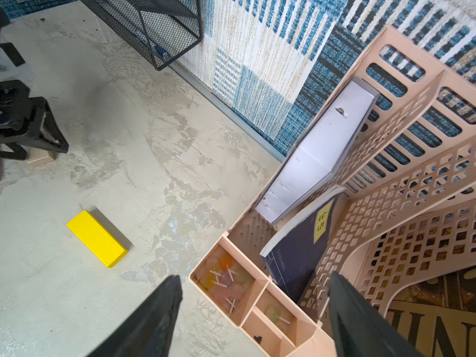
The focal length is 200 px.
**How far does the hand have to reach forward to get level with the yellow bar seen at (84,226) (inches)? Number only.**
7.0

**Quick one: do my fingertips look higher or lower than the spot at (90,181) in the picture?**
lower

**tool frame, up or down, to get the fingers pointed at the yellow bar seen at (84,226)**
down

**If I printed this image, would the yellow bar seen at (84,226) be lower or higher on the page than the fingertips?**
higher

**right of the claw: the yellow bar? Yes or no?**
no

